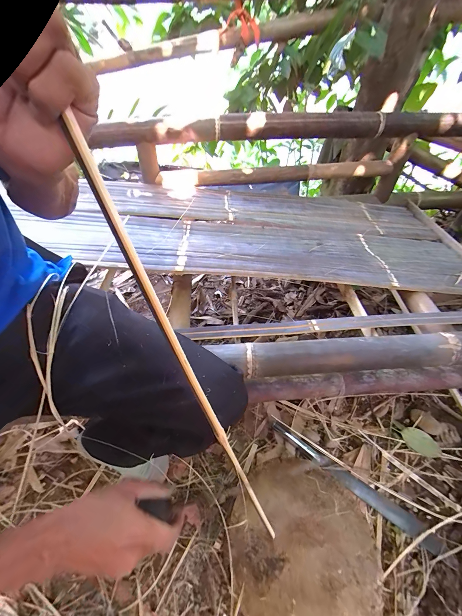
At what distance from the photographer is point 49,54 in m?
0.139

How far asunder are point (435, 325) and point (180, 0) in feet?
5.044

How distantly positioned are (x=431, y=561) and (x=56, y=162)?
920mm

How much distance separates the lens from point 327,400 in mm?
764

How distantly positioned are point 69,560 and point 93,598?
0.400 metres

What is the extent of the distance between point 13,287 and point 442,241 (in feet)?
3.503

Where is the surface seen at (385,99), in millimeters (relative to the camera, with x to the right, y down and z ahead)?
(520, -703, 849)

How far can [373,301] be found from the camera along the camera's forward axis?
103.2 centimetres

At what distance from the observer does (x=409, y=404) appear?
0.753 meters

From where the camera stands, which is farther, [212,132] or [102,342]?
[212,132]

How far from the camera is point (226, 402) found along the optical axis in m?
0.311

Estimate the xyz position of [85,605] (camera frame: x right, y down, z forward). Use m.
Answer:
(-0.284, 0.580, 0.492)

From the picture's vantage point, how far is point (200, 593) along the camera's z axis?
1.666ft

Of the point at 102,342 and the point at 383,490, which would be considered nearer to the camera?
the point at 102,342

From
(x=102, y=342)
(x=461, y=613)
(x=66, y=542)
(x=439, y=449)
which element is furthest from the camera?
(x=439, y=449)

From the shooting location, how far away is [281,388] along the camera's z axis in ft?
2.024

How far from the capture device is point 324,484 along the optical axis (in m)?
0.473

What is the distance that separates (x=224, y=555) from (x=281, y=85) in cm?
174.0

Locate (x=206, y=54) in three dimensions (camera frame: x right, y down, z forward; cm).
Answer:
(-10.1, -104.6, 103.7)

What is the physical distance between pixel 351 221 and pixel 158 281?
80.9cm

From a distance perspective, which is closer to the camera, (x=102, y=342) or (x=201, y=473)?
(x=102, y=342)

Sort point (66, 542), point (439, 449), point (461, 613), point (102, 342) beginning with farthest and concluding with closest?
point (439, 449) → point (461, 613) → point (102, 342) → point (66, 542)

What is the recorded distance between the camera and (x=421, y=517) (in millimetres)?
585
